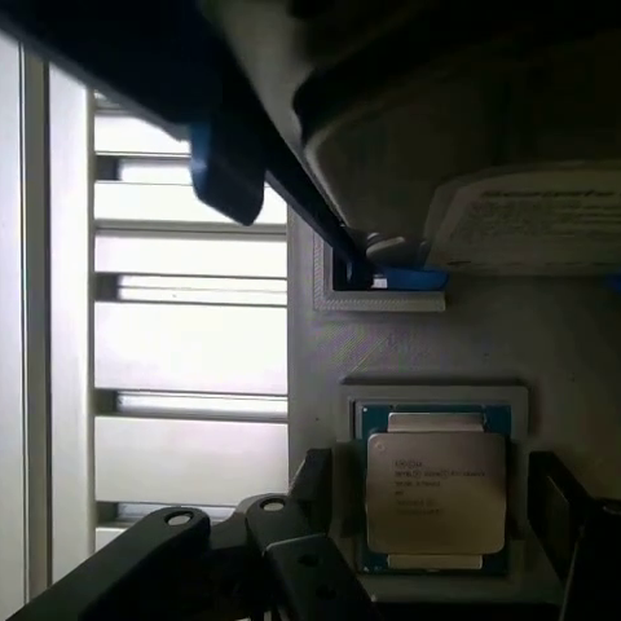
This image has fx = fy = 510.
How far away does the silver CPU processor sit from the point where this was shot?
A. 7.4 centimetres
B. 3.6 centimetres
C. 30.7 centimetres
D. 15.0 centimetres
D. 15.0 centimetres
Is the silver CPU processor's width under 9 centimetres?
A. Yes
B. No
A. Yes
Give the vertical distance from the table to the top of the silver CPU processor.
1.8 centimetres
